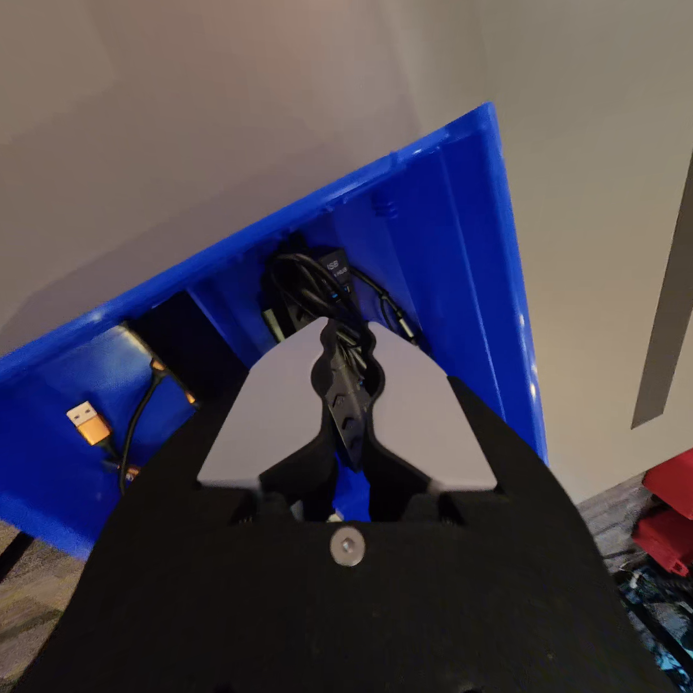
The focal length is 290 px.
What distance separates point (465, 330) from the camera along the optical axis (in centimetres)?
17.0

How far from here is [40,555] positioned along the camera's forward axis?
1101mm

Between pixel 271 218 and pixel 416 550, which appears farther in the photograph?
pixel 271 218

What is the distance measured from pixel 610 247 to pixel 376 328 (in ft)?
0.846

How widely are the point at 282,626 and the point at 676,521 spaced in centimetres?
345.6

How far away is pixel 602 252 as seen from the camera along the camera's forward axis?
0.245 meters

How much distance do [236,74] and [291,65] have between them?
0.094 feet

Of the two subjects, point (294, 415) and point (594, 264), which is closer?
point (294, 415)

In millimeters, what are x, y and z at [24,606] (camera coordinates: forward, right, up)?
(1192, -1320, -1066)

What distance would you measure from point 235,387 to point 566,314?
0.298 m

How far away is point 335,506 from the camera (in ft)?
0.740

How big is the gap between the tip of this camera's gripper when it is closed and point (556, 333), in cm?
23.6

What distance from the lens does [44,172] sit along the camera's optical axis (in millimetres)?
146

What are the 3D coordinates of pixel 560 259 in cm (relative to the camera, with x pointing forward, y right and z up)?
(23.9, 17.6, 7.2)

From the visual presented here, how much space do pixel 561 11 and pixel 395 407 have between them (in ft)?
0.823

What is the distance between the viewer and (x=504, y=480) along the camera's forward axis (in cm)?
6.4

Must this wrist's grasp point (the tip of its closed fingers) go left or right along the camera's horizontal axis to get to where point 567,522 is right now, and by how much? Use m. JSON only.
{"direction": "right", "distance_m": 0.043}

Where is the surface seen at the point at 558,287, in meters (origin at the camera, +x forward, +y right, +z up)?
(0.251, 0.183, 0.051)

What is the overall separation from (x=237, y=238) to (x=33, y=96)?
147 millimetres

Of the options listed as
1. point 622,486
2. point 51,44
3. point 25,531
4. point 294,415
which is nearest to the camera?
point 294,415

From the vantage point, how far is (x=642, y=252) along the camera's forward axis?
10.04 inches

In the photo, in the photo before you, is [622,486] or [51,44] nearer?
[51,44]

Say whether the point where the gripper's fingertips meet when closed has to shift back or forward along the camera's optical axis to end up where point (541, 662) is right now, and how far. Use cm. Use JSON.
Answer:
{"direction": "back", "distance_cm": 10.5}

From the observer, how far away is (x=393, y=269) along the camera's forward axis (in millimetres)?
207

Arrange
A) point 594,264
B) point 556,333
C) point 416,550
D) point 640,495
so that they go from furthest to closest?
point 640,495
point 556,333
point 594,264
point 416,550

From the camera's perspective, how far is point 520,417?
0.170m

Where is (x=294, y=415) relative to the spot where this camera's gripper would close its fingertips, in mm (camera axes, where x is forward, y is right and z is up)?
(-65, -14, -29)
